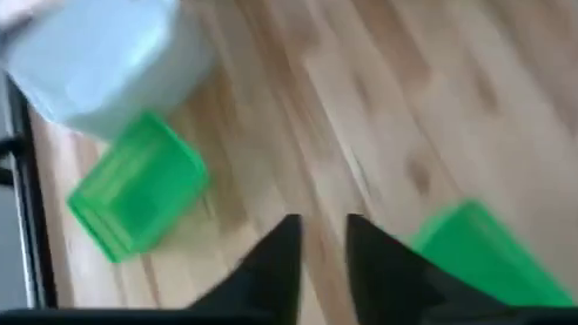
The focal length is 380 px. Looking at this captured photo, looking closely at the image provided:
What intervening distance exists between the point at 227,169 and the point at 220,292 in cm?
41.8

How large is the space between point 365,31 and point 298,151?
17.2 centimetres

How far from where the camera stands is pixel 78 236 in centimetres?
51.2

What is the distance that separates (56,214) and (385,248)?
0.569m

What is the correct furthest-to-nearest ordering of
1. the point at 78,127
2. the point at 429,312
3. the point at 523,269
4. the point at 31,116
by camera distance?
the point at 31,116 > the point at 78,127 > the point at 523,269 > the point at 429,312

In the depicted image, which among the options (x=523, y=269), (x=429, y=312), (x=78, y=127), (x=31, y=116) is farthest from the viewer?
(x=31, y=116)

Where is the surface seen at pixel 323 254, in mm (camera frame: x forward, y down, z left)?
(421, 102, -39)

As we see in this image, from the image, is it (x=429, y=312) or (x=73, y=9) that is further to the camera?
(x=73, y=9)

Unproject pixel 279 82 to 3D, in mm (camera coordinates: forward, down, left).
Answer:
(484, -101, 13)

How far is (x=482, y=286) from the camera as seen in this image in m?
0.365

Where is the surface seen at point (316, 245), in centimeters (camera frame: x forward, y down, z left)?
(42.4, 9.3, -3.1)

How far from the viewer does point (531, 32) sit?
412 millimetres

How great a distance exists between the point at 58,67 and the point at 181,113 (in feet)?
0.493

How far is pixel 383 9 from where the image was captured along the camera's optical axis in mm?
470

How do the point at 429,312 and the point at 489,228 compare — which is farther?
the point at 489,228

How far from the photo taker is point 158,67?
44.6 centimetres

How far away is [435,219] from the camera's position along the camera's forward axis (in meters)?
0.395

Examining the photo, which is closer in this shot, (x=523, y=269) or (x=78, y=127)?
(x=523, y=269)

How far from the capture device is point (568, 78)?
390 mm

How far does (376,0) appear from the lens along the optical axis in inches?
18.73

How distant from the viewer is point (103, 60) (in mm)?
442

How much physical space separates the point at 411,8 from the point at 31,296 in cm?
60.9

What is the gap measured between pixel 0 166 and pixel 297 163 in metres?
0.457
